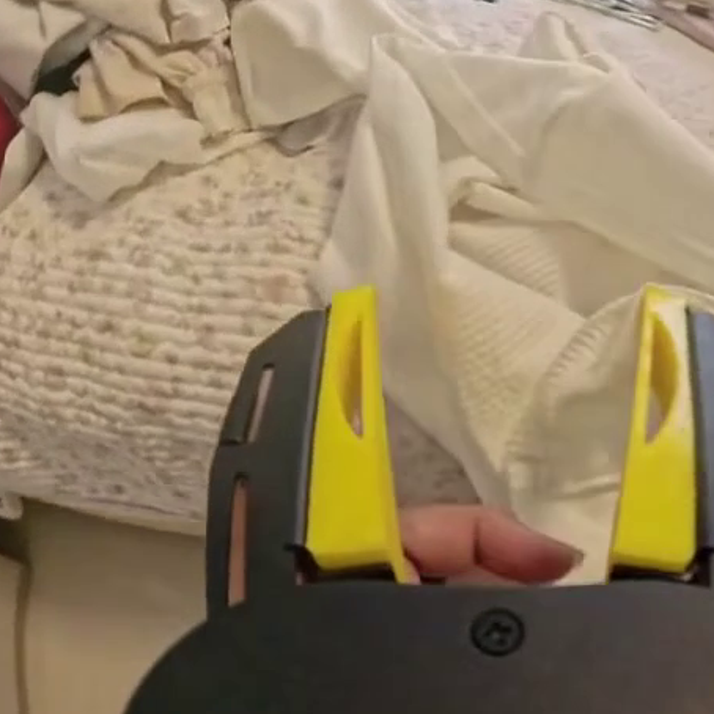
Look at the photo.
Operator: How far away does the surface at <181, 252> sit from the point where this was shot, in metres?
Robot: 0.29
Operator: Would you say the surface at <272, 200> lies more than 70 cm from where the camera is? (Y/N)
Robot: N
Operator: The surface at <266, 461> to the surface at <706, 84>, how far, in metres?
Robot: 1.02
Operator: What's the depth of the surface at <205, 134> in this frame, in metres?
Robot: 0.34
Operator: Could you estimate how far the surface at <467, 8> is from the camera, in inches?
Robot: 28
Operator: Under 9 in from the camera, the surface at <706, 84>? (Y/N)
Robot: N
